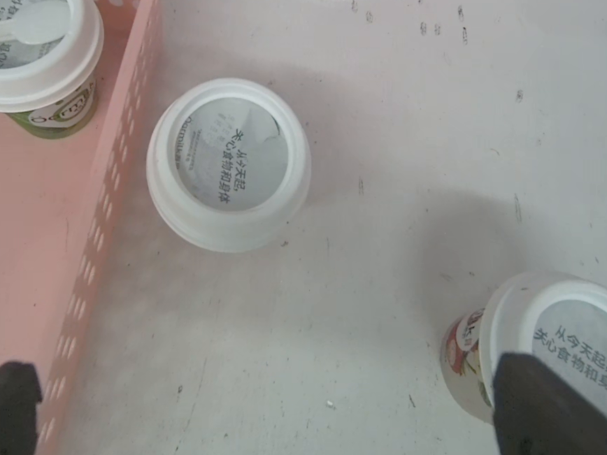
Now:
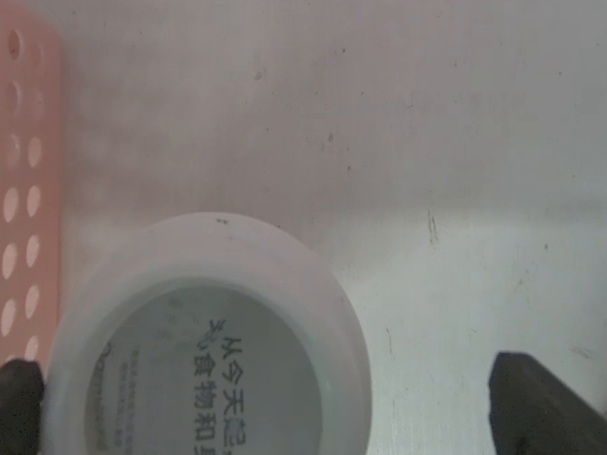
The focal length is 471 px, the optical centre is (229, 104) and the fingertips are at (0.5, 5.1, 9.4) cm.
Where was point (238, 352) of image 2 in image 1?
[244, 158]
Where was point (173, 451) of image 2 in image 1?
[210, 178]
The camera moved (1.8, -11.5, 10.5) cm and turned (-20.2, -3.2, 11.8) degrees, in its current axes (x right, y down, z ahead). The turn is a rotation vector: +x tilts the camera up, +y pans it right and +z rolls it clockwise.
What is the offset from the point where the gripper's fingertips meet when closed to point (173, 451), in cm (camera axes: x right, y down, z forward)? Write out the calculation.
Match in image 1: (210, 178)
Lens distortion: small
With the camera's turn undone = (210, 178) rotated by (20.2, 3.2, -11.8) degrees = (235, 11)
Parallax in y = 11 − 451 = -440 px
Pixels from centre = 11 − 104 = -93 px
Depth = (focal length × move down − pixels from centre × move ahead) ÷ parallax = (471 × (-11.5) − (-93) × 10.5) ÷ (-440) = (-5416.5 − (-976.5)) ÷ (-440) = -4440 ÷ (-440) = 10.1 cm
Right of the camera ≈ -1.2 cm
Down from the camera ≈ 7.0 cm
Offset = (right, down, depth) − fingertips = (-1.2, 7.0, 10.1) − (0.5, 5.1, 9.4) = (-1.7, 1.9, 0.7) cm
Is that point where the fingertips would close? no
